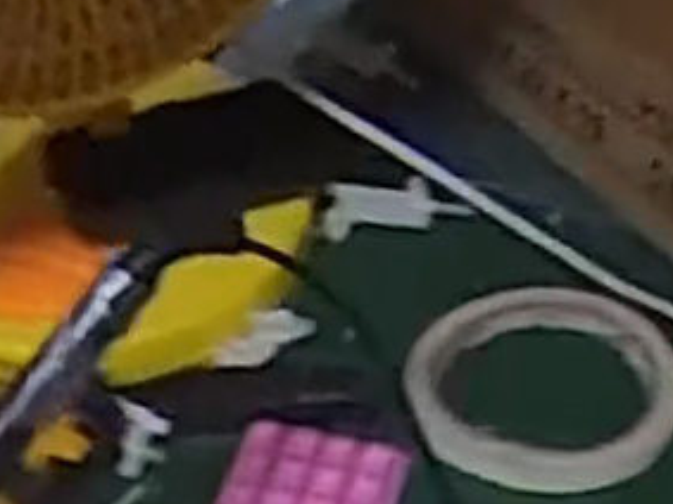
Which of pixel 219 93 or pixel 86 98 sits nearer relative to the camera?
pixel 86 98

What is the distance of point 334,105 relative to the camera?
68.8 cm

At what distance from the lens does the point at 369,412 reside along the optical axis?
630mm

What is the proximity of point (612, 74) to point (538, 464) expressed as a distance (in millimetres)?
156

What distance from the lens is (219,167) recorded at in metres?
0.683

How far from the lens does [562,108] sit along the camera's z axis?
697 mm

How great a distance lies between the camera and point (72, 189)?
662 millimetres

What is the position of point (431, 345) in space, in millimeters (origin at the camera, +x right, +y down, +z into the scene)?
(36, 35, 646)

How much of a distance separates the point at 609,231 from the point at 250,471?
18.1 centimetres

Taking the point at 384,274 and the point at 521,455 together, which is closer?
the point at 521,455

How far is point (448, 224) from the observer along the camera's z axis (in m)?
0.705

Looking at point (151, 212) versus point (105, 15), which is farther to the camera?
point (151, 212)

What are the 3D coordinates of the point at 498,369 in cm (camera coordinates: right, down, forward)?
(6.1, 4.5, 65.0)

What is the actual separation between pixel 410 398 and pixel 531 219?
10.0 cm

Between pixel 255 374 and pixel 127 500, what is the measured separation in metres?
0.068

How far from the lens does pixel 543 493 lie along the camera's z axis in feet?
1.969

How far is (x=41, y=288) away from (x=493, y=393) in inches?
6.80

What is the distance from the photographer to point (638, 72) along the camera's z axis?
64.1 centimetres

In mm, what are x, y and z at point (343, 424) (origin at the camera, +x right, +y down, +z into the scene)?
(3, 62, 624)

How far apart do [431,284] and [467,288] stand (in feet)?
0.053

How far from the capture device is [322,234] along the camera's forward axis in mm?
714
